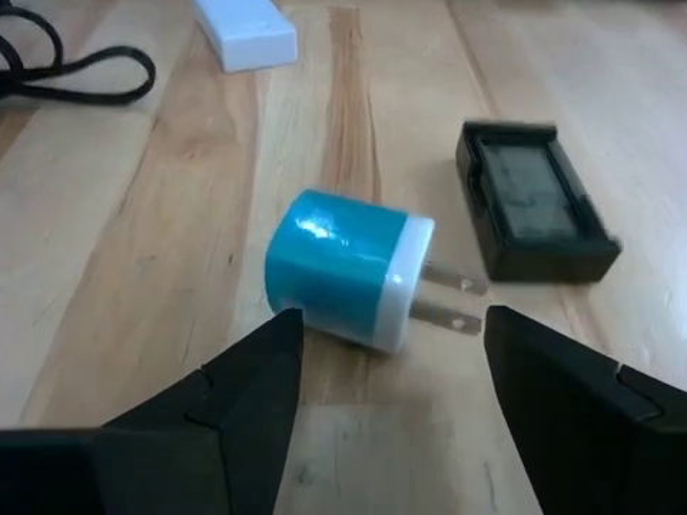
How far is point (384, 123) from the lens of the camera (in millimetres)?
188

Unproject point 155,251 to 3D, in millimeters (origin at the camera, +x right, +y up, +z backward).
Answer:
(-55, 2, -139)

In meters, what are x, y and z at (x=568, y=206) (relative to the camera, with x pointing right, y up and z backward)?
(0.069, 0.016, -0.140)

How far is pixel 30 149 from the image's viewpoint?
0.167 m

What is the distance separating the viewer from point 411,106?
0.198 m

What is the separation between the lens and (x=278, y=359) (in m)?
0.085

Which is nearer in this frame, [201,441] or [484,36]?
[201,441]

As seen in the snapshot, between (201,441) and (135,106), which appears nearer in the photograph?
(201,441)

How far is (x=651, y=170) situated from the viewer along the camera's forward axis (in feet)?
0.576

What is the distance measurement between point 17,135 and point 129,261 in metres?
0.082

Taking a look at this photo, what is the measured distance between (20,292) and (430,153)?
13.7 cm

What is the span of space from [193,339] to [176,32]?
18.0 cm

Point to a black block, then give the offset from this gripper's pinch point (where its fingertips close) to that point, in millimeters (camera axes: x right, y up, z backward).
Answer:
(536,202), offset (44, 35, -32)

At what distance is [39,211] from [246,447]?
11.9 cm

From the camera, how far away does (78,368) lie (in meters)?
0.113

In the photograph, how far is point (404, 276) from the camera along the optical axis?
10.1 cm

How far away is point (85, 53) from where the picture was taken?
214 mm

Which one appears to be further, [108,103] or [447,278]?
[108,103]
